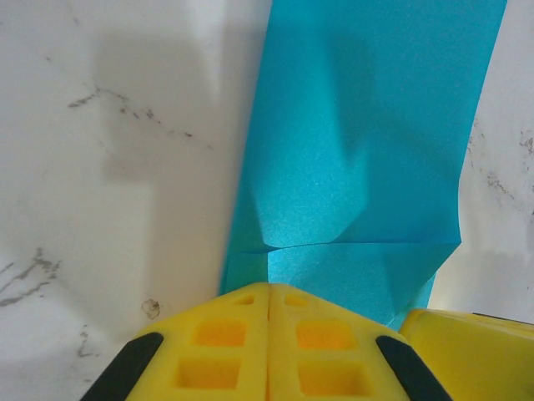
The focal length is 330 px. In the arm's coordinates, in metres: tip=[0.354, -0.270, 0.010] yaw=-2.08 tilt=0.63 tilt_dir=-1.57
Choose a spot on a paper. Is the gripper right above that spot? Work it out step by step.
Paper: at (370, 85)
Where the gripper would land: (269, 301)
Gap right in the picture ≈ 0.032 m
Gap up in the picture ≈ 0.061 m
Picture right, in the arm's axes = (cos(yaw), sin(yaw)) = (cos(-2.08), sin(-2.08)) = (-0.487, -0.873)
Picture up, in the arm's axes = (-sin(yaw), cos(yaw)) = (0.873, -0.487)
Move = gap right × picture right + gap up × picture up = 0.032 × (-0.487, -0.873) + 0.061 × (0.873, -0.487) = (0.038, -0.058) m
New position = tip + move = (0.354, -0.270) + (0.038, -0.058) = (0.392, -0.328) m
Length of the move = √(0.038² + (-0.058)²) = 0.069 m
Lined up (within 0.02 m)? 0.069 ≥ 0.02, so no
